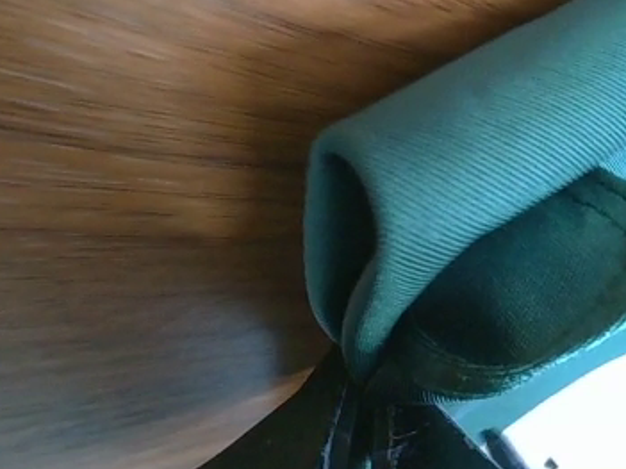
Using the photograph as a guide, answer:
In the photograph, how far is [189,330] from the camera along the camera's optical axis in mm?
113

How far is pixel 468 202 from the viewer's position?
83mm

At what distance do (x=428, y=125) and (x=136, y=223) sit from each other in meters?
0.037

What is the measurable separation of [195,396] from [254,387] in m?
0.014

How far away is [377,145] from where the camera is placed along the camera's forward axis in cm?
8.2

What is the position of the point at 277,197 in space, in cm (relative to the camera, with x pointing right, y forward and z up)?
(-0.5, 9.9, 0.5)

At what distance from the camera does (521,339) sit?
0.104 meters

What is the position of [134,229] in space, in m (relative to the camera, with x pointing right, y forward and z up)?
(-0.021, 0.089, 0.001)

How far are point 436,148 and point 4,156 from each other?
0.148 feet

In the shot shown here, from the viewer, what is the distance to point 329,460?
0.082 m

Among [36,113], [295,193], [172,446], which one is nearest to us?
[36,113]

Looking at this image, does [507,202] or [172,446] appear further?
[172,446]

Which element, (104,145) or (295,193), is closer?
(104,145)

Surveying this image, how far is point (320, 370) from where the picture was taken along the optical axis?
0.117 m

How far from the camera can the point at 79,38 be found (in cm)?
6.6

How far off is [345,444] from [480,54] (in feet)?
0.177

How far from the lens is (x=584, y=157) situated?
0.292 ft

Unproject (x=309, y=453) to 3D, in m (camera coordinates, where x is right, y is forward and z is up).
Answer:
(0.000, 0.083, -0.026)

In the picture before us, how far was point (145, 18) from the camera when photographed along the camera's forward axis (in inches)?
2.64

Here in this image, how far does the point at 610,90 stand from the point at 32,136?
0.068m

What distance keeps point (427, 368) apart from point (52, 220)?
0.190 feet

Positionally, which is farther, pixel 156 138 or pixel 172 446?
pixel 172 446

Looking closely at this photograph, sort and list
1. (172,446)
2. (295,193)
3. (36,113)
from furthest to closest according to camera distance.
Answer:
1. (172,446)
2. (295,193)
3. (36,113)
